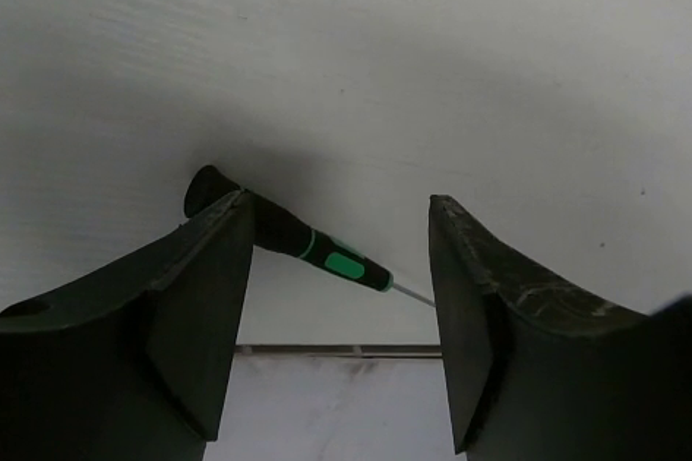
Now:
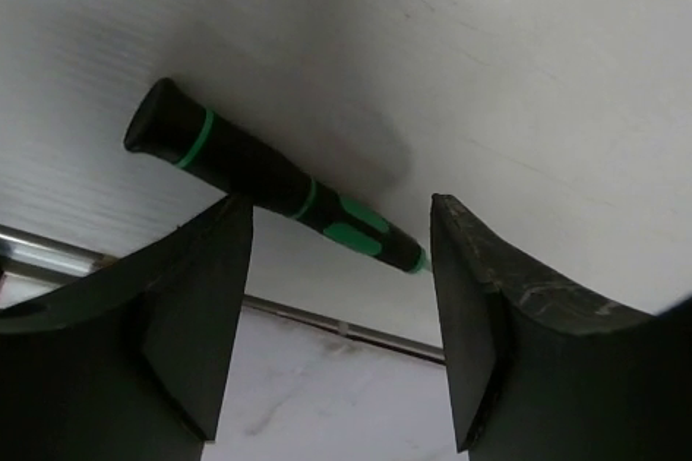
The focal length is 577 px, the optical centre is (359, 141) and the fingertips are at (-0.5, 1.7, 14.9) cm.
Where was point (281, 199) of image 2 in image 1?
[290, 245]
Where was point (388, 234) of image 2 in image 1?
[366, 261]
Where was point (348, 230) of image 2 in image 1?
[340, 258]
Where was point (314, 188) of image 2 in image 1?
[314, 235]
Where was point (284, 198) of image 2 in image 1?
[293, 244]
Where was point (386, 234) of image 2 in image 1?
[365, 261]
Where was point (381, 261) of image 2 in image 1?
[362, 284]
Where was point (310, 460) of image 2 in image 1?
out of view
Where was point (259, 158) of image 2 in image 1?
[273, 218]
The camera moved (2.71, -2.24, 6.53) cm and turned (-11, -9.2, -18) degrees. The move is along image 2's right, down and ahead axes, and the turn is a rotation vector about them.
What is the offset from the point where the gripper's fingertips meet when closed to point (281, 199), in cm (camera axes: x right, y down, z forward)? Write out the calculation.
In image 1: (290, 245)
Lens distortion: small
Without the rotation = (290, 245) rotated by (11, 9.2, 18) degrees = (371, 123)
Shift in x = 371 − 281 = 90 px
Pixels from centre = 371 − 359 = 12 px
Depth = (focal length × move right − pixels from centre × move ahead) / shift = (577 × 2.71 − 12 × 6.53) / 90 = (1563.67 − 78.36) / 90 = 1485.31 / 90 = 16.5 cm
Right of the camera = (x − centre x) × depth / focal length = (281 − 359) × 16.5 / 577 = -2.2 cm
Down from the camera = (y − centre y) × depth / focal length = (199 − 141) × 16.5 / 577 = 1.7 cm
From the fingertips = (right, down, depth) − fingertips = (-2.2, 1.7, 16.5) − (-0.5, 1.7, 14.9) = (-1.7, 0.0, 1.6) cm
Between the fingers? maybe
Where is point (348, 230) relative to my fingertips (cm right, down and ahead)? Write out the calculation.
In image 1: (340, 258)
Lens distortion: small
Without the rotation = (340, 258) rotated by (11, 9.2, 18) degrees = (414, 150)
Shift in y = 150 − 230 = -80 px
Pixels from centre = 150 − 141 = 9 px
Depth = (focal length × move down − pixels from centre × move ahead) / shift = (577 × (-2.24) − 9 × 6.53) / (-80) = (-1292.48 − 58.77) / (-80) = -1351.25 / (-80) = 16.9 cm
Right of the camera = (x − centre x) × depth / focal length = (348 − 359) × 16.9 / 577 = -0.3 cm
Down from the camera = (y − centre y) × depth / focal length = (230 − 141) × 16.9 / 577 = 2.6 cm
From the fingertips = (right, down, depth) − fingertips = (-0.3, 2.6, 16.9) − (-0.5, 1.7, 14.9) = (0.2, 0.9, 2.0) cm
Between the fingers? no
